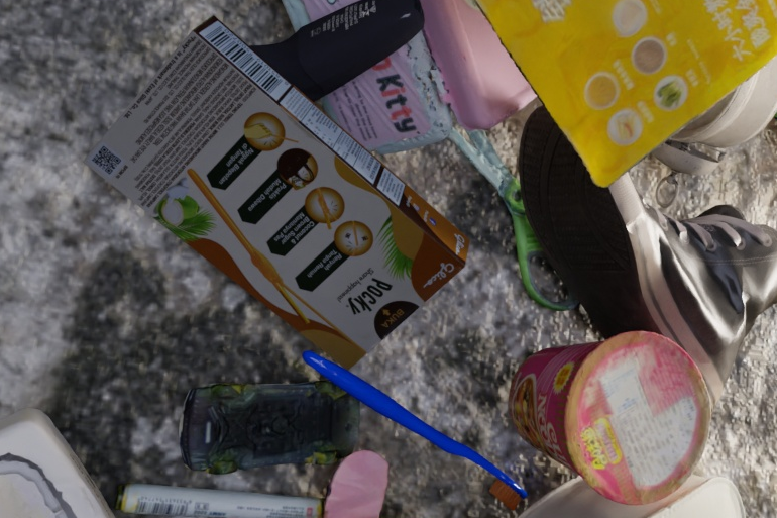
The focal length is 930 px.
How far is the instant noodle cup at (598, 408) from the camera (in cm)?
57.3
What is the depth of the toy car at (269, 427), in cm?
52.7
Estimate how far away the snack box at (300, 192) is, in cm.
51.3
